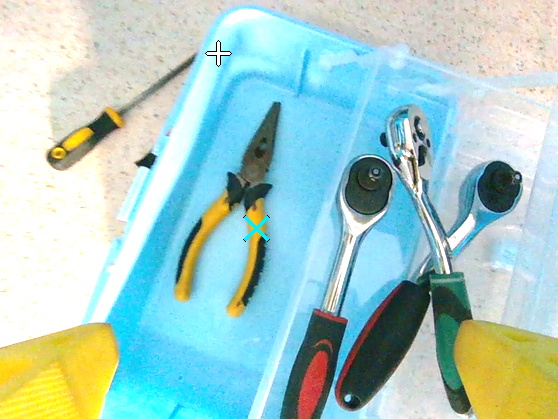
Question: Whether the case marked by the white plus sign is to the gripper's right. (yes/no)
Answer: No.

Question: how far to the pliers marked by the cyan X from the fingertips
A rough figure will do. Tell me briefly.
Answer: It's 15 centimetres.

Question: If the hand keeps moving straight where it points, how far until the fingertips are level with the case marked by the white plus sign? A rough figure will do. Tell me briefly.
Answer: 16 centimetres more.

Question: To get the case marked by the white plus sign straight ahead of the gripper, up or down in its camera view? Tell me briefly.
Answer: Up, toward the case marked by the white plus sign.

